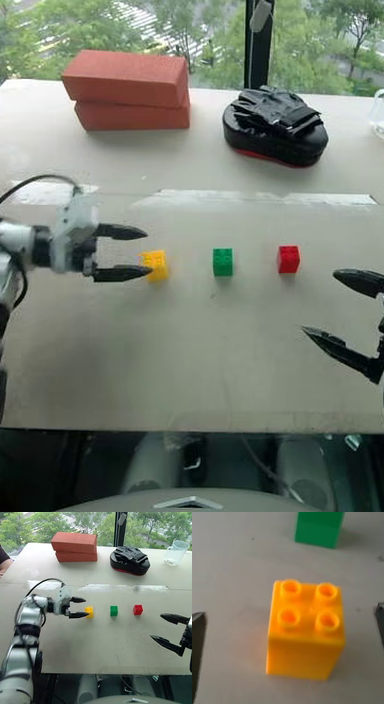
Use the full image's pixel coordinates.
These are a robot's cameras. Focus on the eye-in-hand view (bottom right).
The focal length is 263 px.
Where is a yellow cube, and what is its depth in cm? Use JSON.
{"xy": [306, 628], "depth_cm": 10.7}
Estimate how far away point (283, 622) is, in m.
0.10
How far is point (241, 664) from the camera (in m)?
0.13
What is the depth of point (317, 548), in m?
0.19
